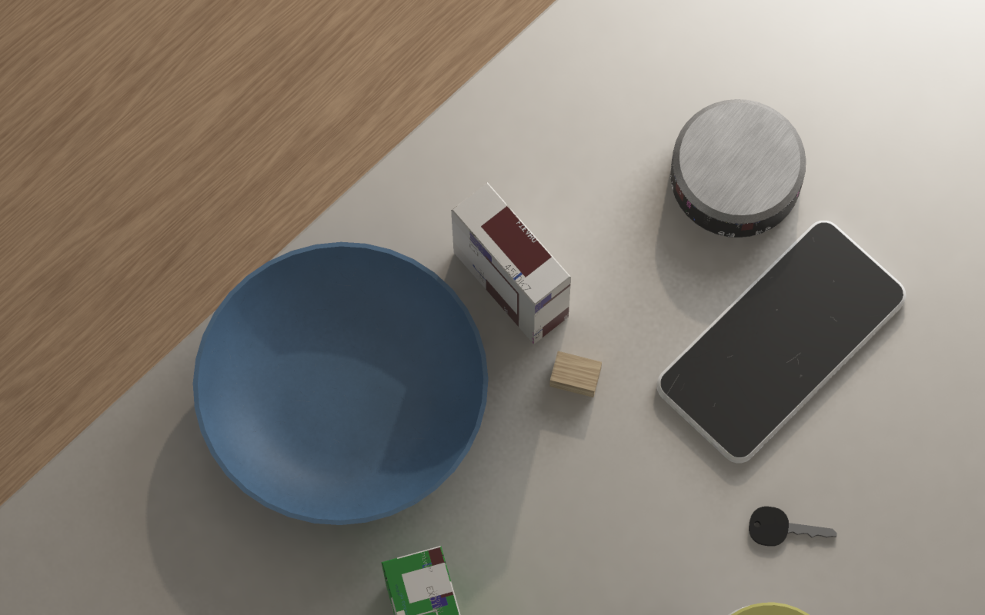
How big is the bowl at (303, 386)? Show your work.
Actual size ≈ 18.2 cm
Edge pixels: (194, 398), (486, 368)
Apparent size = √((486 − 194)² + (398 − 368)²) = 294 px
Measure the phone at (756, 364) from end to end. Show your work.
Actual size ≈ 16.1 cm
Edge pixels: (694, 427), (867, 254)
Apparent size = √((867 − 694)² + (427 − 254)²) = 245 px
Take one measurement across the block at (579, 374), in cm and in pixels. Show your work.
Actual size ≈ 2.9 cm
Edge pixels: (553, 368), (597, 379)
Apparent size = √((597 − 553)² + (379 − 368)²) = 45 px
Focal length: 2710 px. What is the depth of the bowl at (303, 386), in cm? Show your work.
Distance from the camera = focal length × actual size / apparent size = 2710 × 18.2 / 294 = 167.8 cm
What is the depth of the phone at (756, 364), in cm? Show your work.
Distance from the camera = focal length × actual size / apparent size = 2710 × 16.1 / 245 = 178.1 cm
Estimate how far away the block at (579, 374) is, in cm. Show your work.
Distance from the camera = focal length × actual size / apparent size = 2710 × 2.9 / 45 = 174.6 cm
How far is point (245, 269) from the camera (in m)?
2.451
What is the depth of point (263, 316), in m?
1.711
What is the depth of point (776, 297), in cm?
172.2
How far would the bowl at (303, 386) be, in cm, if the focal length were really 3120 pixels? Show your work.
Distance from the camera = focal length × actual size / apparent size = 3120 × 18.2 / 294 = 193.1 cm
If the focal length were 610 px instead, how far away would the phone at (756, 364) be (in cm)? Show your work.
Distance from the camera = focal length × actual size / apparent size = 610 × 16.1 / 245 = 40.1 cm
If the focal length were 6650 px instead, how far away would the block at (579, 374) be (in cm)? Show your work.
Distance from the camera = focal length × actual size / apparent size = 6650 × 2.9 / 45 = 428.6 cm
